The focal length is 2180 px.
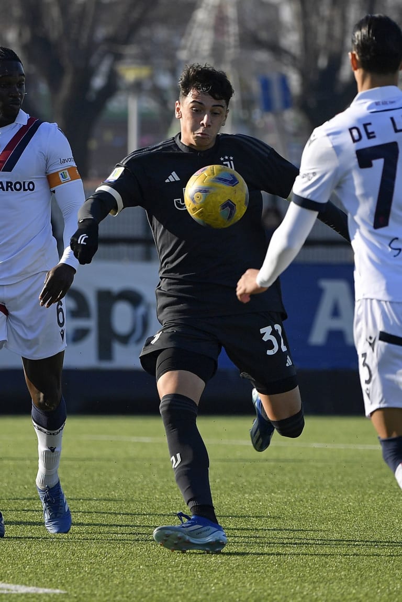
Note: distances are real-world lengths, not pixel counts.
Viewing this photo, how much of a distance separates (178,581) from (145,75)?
4860cm

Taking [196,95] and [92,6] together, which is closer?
[196,95]

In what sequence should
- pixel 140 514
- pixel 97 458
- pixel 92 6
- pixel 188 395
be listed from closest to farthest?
pixel 188 395
pixel 140 514
pixel 97 458
pixel 92 6

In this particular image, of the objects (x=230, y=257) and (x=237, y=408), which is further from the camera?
(x=237, y=408)

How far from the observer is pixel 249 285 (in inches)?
354

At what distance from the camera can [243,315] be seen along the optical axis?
36.1ft

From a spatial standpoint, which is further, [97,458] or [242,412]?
[242,412]

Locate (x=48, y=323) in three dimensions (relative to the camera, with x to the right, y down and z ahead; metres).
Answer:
(-0.82, 0.12, 11.70)

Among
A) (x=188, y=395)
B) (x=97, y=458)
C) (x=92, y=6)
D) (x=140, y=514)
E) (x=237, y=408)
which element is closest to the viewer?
(x=188, y=395)

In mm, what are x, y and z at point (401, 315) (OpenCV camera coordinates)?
(759, 55, 8266)

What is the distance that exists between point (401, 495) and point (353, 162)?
6166mm

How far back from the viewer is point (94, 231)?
10.2m

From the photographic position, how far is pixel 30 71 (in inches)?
2547

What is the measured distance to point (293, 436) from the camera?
12.2m

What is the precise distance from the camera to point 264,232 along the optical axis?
38.1 ft

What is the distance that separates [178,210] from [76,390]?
1821cm

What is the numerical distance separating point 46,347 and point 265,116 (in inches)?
2494

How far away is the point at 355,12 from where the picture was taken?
6644 centimetres

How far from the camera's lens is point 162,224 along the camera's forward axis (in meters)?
11.1

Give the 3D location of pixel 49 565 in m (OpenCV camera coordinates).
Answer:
(-0.66, 1.17, 9.59)

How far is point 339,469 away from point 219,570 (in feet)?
27.5

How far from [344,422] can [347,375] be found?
206cm

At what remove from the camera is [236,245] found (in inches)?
436
